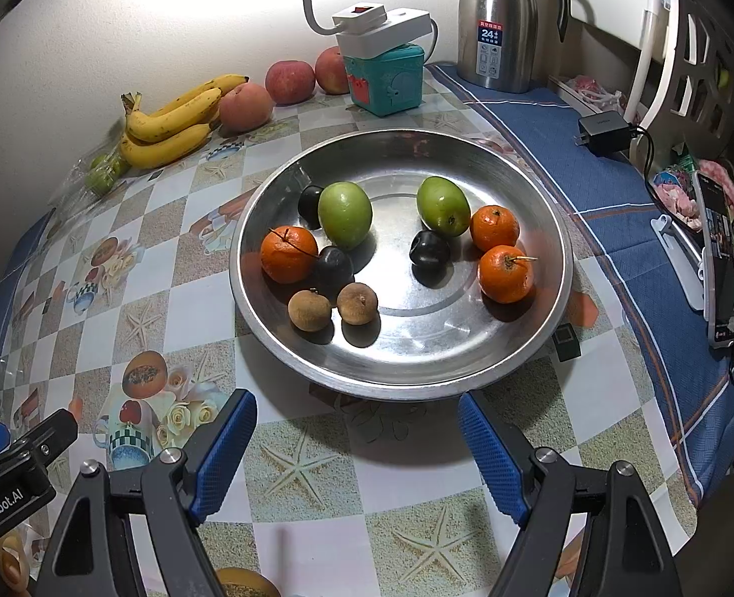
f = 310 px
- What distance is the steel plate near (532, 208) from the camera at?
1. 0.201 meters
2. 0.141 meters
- 1.
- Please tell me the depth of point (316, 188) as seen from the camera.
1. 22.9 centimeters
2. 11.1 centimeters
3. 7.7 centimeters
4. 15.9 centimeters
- 1.
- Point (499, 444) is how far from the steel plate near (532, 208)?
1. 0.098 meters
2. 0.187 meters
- 2.
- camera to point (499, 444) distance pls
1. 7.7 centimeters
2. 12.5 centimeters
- 1.
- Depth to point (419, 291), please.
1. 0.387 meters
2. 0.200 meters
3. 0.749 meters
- 2.
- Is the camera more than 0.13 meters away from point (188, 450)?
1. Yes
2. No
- 2.
